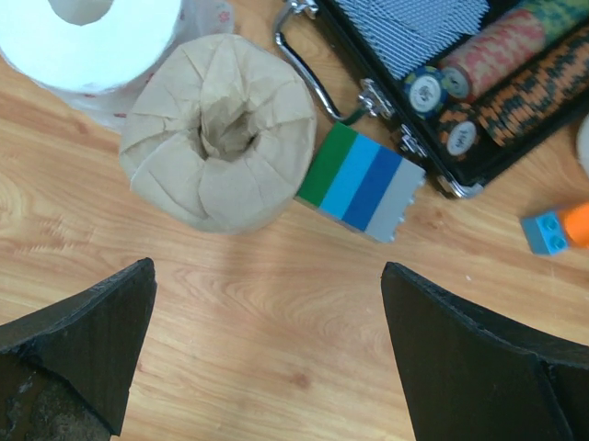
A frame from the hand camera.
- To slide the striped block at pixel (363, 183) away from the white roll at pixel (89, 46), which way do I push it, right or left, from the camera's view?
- Right.
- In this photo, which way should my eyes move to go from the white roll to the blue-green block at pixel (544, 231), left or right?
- Right.
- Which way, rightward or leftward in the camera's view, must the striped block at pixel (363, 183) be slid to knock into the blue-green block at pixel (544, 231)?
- Rightward.
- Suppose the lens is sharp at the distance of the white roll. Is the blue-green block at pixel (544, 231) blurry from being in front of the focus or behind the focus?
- Behind the focus.
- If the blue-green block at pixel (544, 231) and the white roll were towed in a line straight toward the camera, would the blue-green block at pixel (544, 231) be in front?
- No.
